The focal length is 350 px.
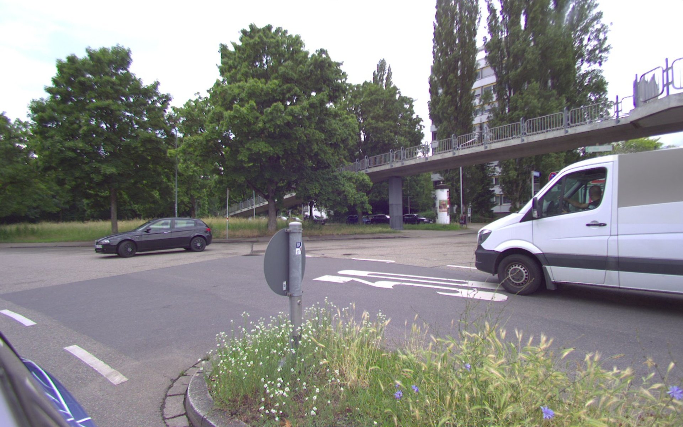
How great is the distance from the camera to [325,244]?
18114 mm

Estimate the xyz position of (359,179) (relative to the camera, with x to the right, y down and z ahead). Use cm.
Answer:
(178, -241, 2677)

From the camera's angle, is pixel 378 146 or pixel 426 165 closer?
pixel 426 165

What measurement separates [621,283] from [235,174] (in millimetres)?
19504

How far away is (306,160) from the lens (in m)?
21.4

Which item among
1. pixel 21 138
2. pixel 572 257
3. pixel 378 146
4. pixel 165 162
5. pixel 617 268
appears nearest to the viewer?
pixel 617 268

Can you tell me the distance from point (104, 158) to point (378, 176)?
65.4 ft

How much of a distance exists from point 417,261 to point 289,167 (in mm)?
21203

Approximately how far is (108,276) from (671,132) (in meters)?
24.3

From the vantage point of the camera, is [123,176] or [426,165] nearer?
[123,176]

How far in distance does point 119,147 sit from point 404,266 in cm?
2030

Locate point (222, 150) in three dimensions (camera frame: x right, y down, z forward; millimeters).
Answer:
(-7608, -4000, 23722)

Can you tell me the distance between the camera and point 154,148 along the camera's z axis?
71.8 feet

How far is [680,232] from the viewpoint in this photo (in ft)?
15.6

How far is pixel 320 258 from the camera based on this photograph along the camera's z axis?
11709mm

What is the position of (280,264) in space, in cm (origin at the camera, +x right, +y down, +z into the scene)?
(-163, 148, 1041)

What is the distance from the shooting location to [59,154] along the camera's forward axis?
20.0 meters

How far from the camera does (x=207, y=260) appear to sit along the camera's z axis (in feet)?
38.9

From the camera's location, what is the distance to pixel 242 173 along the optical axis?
21540 mm

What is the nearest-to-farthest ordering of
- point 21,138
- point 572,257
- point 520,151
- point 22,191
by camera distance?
point 572,257 < point 520,151 < point 21,138 < point 22,191

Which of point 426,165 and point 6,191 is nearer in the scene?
point 426,165

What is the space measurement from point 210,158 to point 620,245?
2083 centimetres

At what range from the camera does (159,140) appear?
2581 centimetres
